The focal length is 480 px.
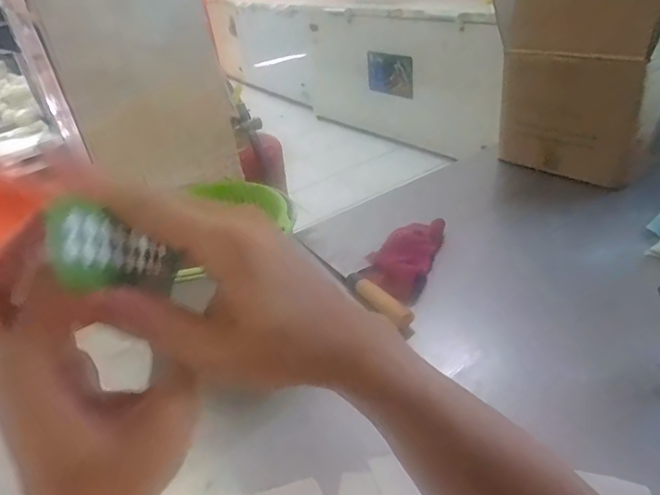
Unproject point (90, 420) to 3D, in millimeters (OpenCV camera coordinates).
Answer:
(-97, 70, 195)

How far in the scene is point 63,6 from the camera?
0.571m

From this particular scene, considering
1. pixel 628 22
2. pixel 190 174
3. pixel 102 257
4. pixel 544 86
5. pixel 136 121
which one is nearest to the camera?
pixel 102 257

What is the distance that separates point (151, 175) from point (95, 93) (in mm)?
129

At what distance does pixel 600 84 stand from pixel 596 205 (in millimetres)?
210

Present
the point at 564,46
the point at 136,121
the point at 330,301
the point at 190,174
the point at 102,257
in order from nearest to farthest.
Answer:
the point at 102,257, the point at 330,301, the point at 136,121, the point at 190,174, the point at 564,46

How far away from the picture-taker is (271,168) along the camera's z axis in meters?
0.879

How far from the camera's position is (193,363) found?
0.688ft

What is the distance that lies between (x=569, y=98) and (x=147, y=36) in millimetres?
737

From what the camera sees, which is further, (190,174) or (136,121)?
(190,174)

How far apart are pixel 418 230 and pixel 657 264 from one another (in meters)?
0.352

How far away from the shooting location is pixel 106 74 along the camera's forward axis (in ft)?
2.048

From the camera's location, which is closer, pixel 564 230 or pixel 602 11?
pixel 564 230

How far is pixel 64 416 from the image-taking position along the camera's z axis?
19.1 centimetres

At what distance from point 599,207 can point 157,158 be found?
74.5 cm

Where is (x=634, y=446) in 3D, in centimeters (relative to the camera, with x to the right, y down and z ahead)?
(53.5, 34.9, 85.0)

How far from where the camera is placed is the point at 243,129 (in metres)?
0.844

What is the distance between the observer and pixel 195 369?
211 millimetres

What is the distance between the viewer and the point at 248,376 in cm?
22.0

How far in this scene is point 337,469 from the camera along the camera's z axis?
0.439m

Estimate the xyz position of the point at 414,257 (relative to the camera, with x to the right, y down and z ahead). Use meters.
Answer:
(0.124, 0.015, 0.705)

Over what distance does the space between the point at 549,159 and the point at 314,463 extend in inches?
33.01

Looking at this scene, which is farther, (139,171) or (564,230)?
(564,230)
